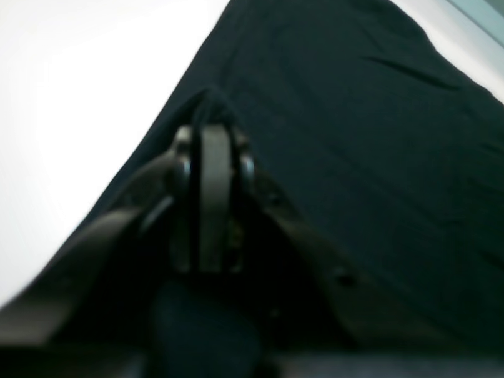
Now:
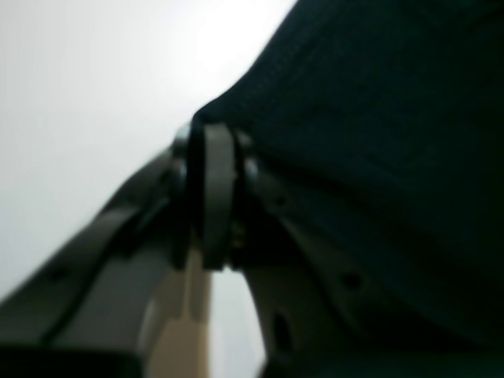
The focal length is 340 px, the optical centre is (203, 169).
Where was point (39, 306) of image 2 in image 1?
on the gripper
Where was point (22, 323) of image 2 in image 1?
on the gripper
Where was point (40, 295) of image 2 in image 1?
on the gripper
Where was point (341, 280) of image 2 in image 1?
on the gripper
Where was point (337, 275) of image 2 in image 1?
on the gripper
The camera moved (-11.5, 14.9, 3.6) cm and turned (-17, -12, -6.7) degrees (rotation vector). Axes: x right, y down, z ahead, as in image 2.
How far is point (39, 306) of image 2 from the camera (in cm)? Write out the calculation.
Match in image 1: it moves with the camera, so can't triangulate
Estimated depth ≈ 5.5 cm
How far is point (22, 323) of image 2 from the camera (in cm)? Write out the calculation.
Match in image 1: it moves with the camera, so can't triangulate
Estimated depth ≈ 5.1 cm
